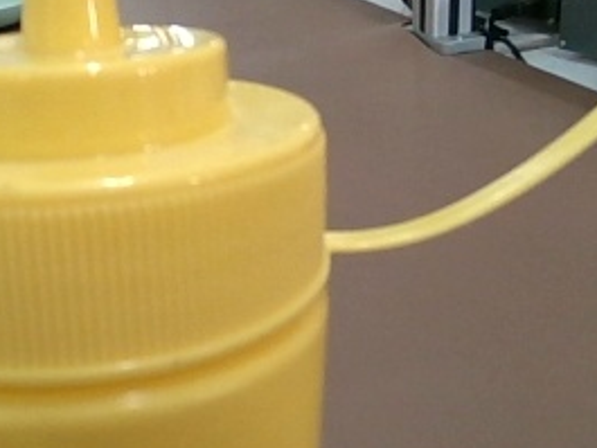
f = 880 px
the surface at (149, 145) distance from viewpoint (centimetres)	8.6
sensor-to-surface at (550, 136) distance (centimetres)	55.7
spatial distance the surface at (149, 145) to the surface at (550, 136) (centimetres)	50.3
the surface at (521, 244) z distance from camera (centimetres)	43.0
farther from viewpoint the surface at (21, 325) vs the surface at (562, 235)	surface at (562, 235)
